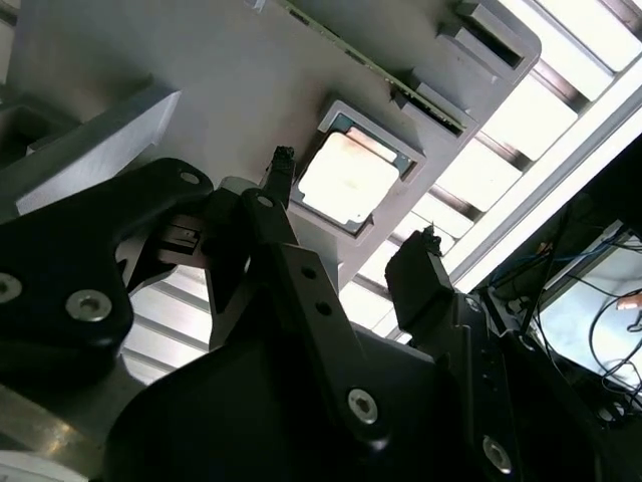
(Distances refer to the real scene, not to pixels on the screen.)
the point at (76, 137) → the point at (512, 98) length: 20.0 centimetres
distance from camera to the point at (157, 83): 19.8 centimetres
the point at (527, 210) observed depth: 24.3 centimetres
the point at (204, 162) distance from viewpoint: 22.0 centimetres
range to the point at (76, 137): 13.1 centimetres
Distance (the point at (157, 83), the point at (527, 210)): 22.2 centimetres
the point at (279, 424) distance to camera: 6.2 centimetres
